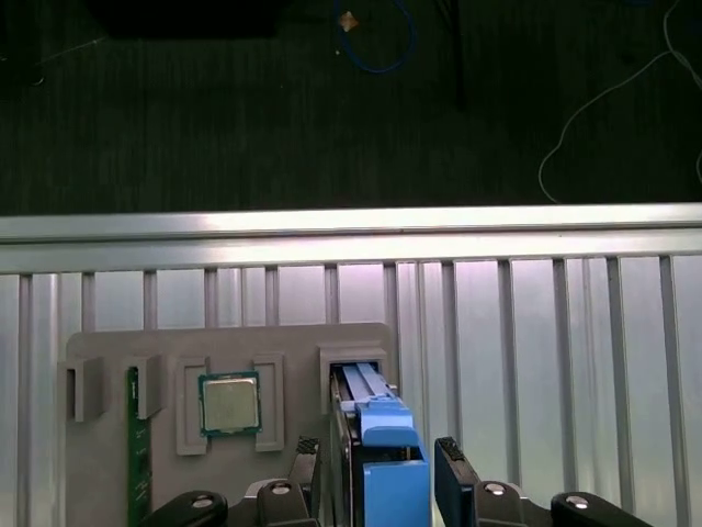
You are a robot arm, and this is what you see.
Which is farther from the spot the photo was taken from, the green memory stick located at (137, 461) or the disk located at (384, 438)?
the green memory stick
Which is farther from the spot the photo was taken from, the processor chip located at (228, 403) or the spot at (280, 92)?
the spot at (280, 92)
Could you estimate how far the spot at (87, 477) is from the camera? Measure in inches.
10.4 inches
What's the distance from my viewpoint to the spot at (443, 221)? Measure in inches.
11.6 inches
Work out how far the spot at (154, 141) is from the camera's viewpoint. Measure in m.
1.067 meters
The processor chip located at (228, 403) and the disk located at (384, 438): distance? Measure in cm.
15.8 centimeters
